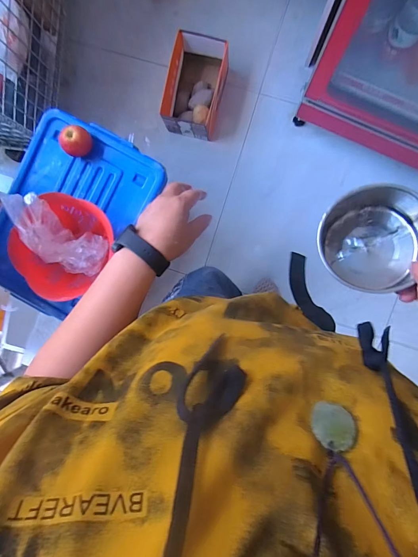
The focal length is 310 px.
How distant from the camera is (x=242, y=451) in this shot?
0.550 ft

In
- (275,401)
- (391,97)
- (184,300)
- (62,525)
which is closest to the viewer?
(62,525)

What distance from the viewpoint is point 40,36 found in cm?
106.1

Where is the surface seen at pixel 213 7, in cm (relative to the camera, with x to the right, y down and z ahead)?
(2.1, -113.7, 130.6)

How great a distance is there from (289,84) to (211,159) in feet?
1.437

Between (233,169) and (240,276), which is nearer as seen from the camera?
(233,169)

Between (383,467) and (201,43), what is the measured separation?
146.6 centimetres

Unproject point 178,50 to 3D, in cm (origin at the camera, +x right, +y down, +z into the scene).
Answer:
(-11.5, -86.5, 117.8)

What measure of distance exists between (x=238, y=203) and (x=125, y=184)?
680mm

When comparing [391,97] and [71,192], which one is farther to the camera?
[391,97]

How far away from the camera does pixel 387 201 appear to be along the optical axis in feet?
1.541

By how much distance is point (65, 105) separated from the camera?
54.55 inches

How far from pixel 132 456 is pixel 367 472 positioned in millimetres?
132

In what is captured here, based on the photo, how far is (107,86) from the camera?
4.573 feet

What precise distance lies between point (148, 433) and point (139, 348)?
0.333 feet

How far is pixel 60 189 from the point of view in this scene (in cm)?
83.1

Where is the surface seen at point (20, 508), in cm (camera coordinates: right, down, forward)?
(-9.1, 11.1, 15.0)

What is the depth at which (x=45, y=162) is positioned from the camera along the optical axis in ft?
2.782

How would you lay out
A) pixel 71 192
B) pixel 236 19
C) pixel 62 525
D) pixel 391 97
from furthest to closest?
1. pixel 236 19
2. pixel 391 97
3. pixel 71 192
4. pixel 62 525

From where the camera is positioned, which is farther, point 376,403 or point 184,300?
point 184,300

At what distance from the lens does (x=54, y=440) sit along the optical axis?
17.9 centimetres

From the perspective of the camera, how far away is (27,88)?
40.57 inches

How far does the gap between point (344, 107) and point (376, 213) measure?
0.774m
